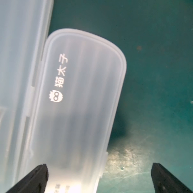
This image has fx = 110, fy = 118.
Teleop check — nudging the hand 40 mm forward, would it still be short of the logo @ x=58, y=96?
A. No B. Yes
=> A
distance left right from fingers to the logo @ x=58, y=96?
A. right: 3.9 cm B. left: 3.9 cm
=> B
